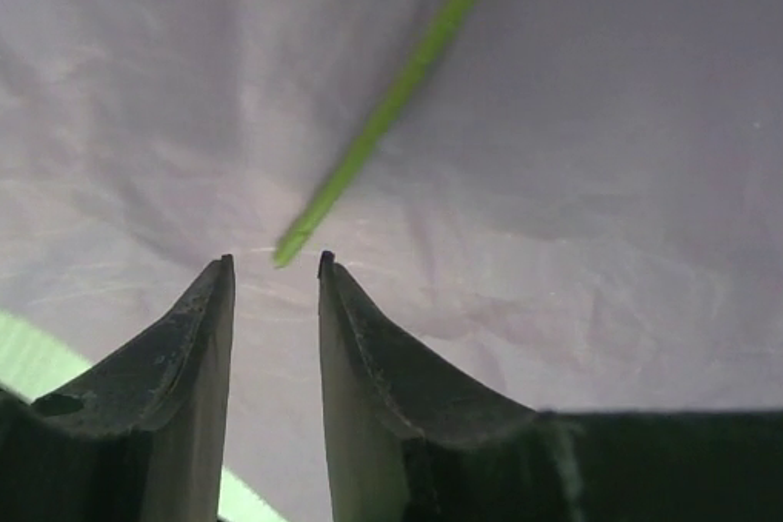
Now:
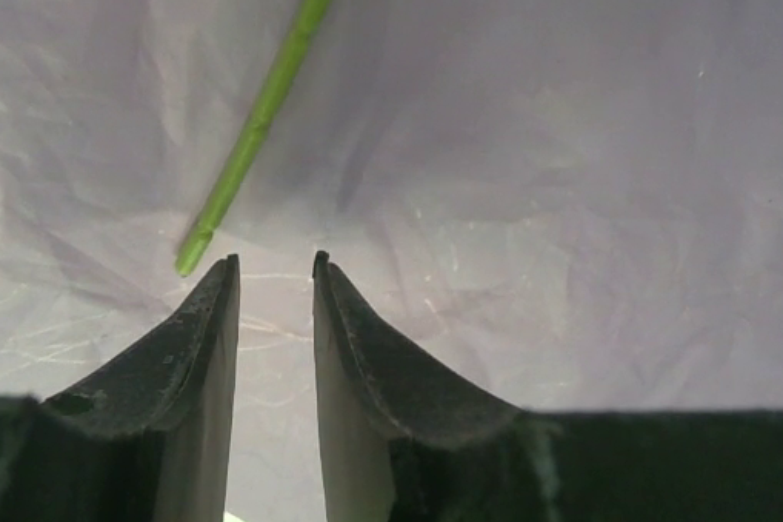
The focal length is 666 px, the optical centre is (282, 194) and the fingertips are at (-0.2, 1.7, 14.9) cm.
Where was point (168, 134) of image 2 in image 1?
[243, 107]
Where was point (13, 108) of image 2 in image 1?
[112, 57]
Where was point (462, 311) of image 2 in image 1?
[487, 318]
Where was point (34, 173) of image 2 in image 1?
[120, 119]
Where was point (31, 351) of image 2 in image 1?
[88, 282]
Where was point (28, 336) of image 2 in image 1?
[88, 267]
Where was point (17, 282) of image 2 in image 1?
[87, 215]
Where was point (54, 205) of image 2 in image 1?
[132, 151]
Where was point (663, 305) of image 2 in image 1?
[691, 351]
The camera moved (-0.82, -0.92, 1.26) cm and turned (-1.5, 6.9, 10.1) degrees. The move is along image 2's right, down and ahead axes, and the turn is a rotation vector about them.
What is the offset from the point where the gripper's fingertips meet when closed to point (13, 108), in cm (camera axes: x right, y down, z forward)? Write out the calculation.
Same point in image 1: (112, 57)
Lens distortion: small
Without the rotation = (112, 57) rotated by (1.5, -6.9, -10.1) degrees = (-2, 73)
Parallax in y = 73 - 108 = -35 px
Pixels from centre = 73 - 194 = -121 px
Depth = (focal length · move down - pixels from centre · move ahead) / parallax = (666 · (-0.92) - (-121) · 1.26) / (-35) = (-612.72 - (-152.46)) / (-35) = -460.26 / (-35) = 13.2 cm
Right of the camera = (x - centre x) · depth / focal length = (13 - 282) · 13.2 / 666 = -5.3 cm
Down from the camera = (y - centre y) · depth / focal length = (108 - 194) · 13.2 / 666 = -1.7 cm
Offset = (right, down, depth) - fingertips = (-5.3, -1.7, 13.2) - (-0.2, 1.7, 14.9) = (-5.1, -3.4, -1.7) cm
Between the fingers? no
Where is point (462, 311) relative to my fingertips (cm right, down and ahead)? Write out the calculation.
Same point in image 1: (487, 318)
Lens distortion: small
Without the rotation = (487, 318) rotated by (1.5, -6.9, -10.1) degrees = (418, 267)
Parallax in x = 418 - 462 = -44 px
Pixels from centre = 418 - 282 = 136 px
Depth = (focal length · move right - pixels from centre · move ahead) / parallax = (666 · (-0.82) - 136 · 1.26) / (-44) = (-546.12 - 171.36) / (-44) = -717.48 / (-44) = 16.3 cm
Right of the camera = (x - centre x) · depth / focal length = (462 - 282) · 16.3 / 666 = 4.4 cm
Down from the camera = (y - centre y) · depth / focal length = (311 - 194) · 16.3 / 666 = 2.9 cm
Offset = (right, down, depth) - fingertips = (4.4, 2.9, 16.3) - (-0.2, 1.7, 14.9) = (4.6, 1.2, 1.4) cm
Between the fingers? maybe
